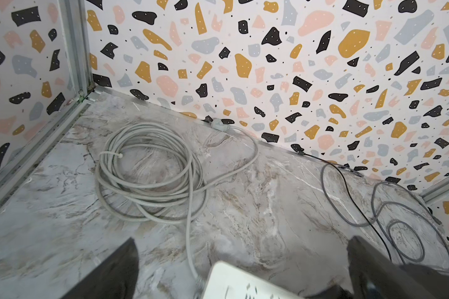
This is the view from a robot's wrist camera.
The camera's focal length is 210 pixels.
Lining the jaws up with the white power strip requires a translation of one centimetre to the left and twenty-nine centimetres down.
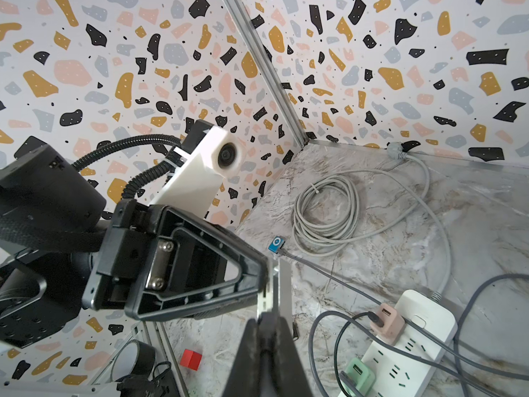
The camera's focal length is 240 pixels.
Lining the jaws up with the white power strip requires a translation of nineteen centimetres to the right and twenty-seven centimetres down.
